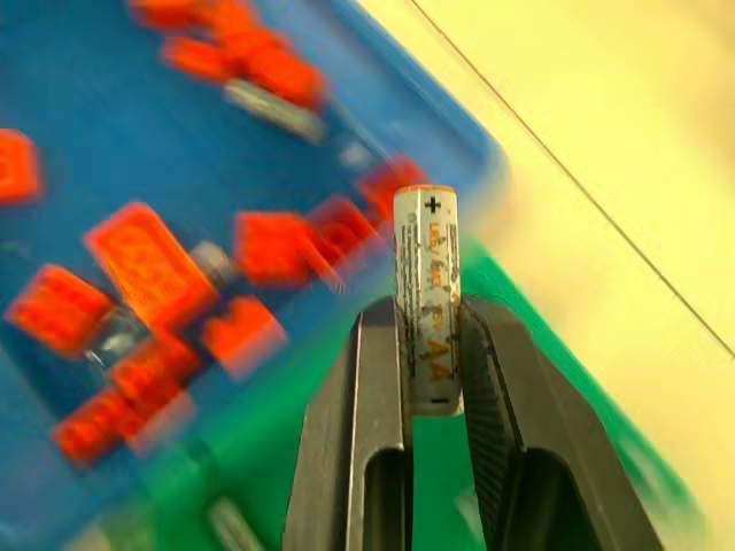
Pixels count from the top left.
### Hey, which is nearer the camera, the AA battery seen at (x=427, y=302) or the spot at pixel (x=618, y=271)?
The AA battery seen at (x=427, y=302)

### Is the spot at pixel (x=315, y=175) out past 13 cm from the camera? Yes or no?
Yes

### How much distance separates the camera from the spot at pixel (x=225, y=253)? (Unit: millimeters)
202 mm

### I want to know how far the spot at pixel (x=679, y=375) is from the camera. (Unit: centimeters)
21.6 cm

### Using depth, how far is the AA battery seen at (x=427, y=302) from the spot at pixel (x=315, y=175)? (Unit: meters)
0.144 m

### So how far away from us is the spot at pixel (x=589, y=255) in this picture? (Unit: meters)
0.229 m

